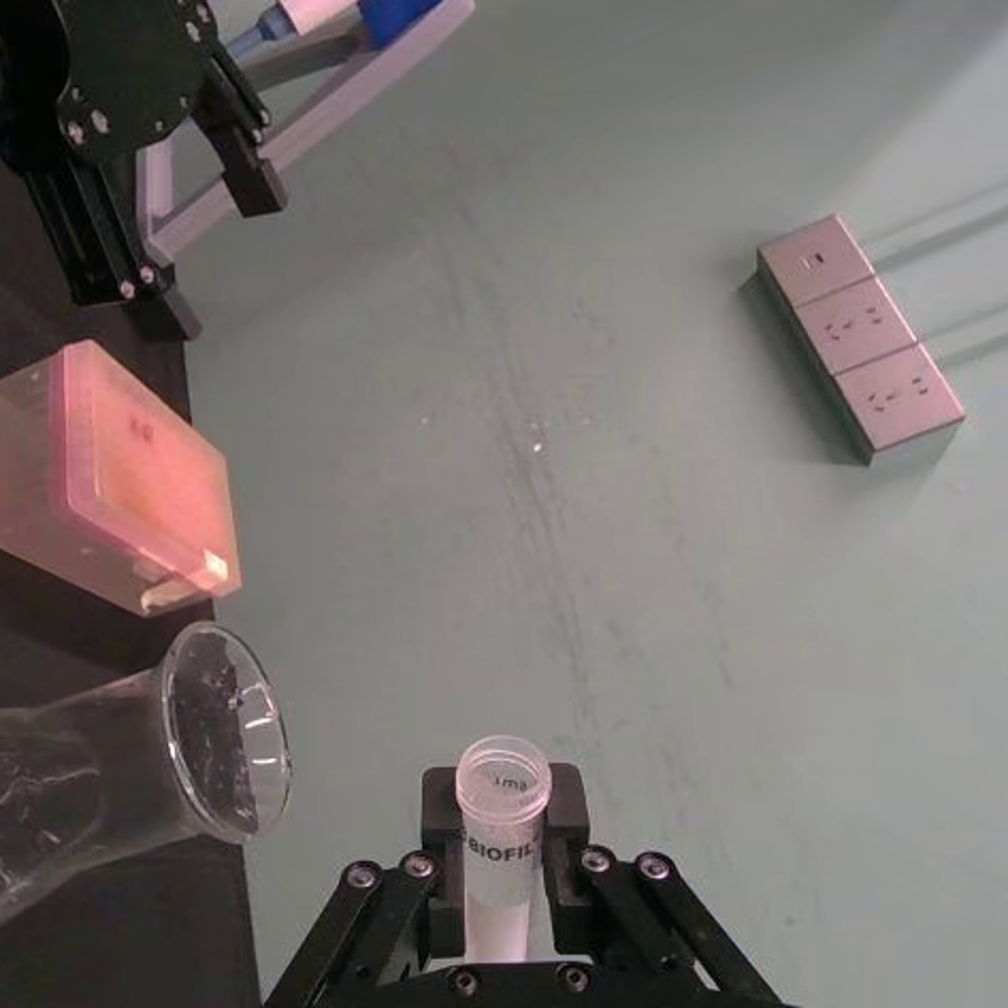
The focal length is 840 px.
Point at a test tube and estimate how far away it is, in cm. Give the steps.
Pixel: (501, 772)
Endpoints: (465, 849), (540, 849)
Size in pixels = 540 - 465 = 75 px
Physical size ≈ 1.3 cm
Distance = focal length · physical size / size in pixels = 840 · 1.3 / 75 = 14.6 cm
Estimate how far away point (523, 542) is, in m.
0.84
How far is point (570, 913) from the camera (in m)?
0.13
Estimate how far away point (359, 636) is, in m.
0.85
